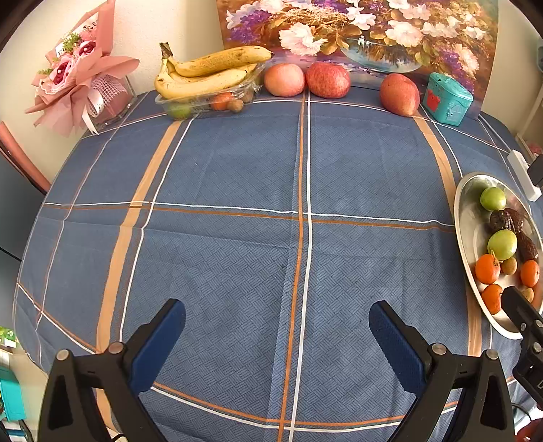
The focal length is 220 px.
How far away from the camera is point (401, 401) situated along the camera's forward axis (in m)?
0.122

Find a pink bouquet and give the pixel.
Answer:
[80,79]

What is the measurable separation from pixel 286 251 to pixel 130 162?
0.988 feet

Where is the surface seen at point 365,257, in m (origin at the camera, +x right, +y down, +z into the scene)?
(0.091, 0.035, 0.198)

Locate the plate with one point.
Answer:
[467, 234]

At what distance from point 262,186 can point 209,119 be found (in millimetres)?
178

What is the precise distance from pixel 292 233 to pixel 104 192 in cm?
30.9

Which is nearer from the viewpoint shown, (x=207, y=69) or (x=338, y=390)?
(x=338, y=390)

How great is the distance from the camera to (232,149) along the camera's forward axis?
0.285m

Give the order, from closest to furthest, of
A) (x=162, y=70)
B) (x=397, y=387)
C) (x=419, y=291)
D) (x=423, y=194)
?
(x=397, y=387)
(x=419, y=291)
(x=423, y=194)
(x=162, y=70)

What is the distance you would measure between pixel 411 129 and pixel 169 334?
1.262ft

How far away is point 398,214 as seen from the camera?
21.5 cm

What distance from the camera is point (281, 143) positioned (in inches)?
11.05

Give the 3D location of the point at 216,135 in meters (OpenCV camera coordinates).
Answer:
(-0.082, -0.129, 0.305)

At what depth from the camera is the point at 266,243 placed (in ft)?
0.707

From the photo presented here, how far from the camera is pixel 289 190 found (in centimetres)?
24.4

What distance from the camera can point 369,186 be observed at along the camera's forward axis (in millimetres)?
236

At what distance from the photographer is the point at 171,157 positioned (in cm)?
29.6
